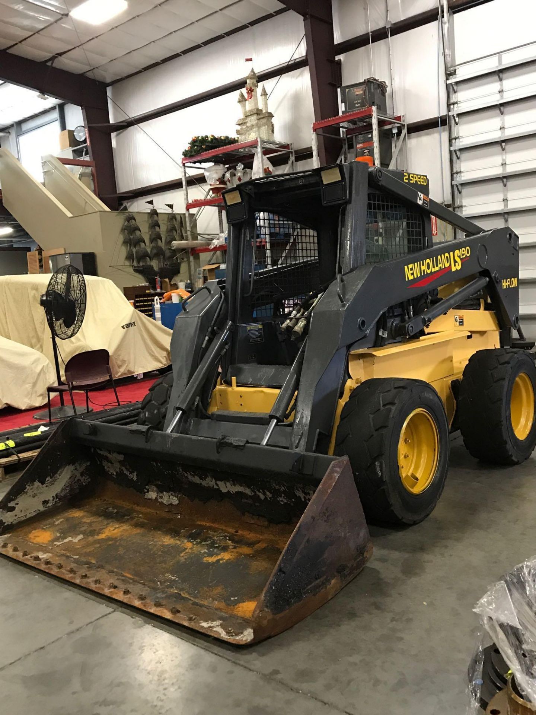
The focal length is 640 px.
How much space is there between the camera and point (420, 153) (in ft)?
32.3

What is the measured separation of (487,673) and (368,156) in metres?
8.74

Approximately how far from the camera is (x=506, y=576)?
1.68 m

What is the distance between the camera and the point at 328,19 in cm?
1041

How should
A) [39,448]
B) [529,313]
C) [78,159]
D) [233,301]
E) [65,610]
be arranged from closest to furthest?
1. [65,610]
2. [233,301]
3. [39,448]
4. [529,313]
5. [78,159]

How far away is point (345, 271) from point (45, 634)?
94.6 inches

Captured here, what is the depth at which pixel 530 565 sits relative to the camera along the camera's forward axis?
1.78m

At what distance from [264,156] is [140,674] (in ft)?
31.7

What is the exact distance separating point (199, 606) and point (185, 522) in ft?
2.96

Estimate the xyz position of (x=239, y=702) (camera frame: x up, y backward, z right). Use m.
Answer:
(-1.18, -2.18, -0.10)

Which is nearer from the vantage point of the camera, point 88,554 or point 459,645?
point 459,645

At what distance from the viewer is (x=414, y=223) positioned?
4414 millimetres

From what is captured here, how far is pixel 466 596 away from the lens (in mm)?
2785

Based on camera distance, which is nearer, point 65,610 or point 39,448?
point 65,610

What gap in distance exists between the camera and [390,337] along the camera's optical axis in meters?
3.93

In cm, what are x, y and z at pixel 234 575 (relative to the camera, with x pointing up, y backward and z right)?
(-99, -290, -15)

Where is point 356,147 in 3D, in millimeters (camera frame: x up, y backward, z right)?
(3125, -9516, 1320)

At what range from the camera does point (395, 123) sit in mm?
9703

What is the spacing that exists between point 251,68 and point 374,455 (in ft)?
32.7

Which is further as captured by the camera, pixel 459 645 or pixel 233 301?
pixel 233 301

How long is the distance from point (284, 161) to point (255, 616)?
1030 centimetres

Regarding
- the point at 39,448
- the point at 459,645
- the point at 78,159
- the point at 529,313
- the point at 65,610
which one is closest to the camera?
the point at 459,645

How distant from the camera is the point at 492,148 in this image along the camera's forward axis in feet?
29.3
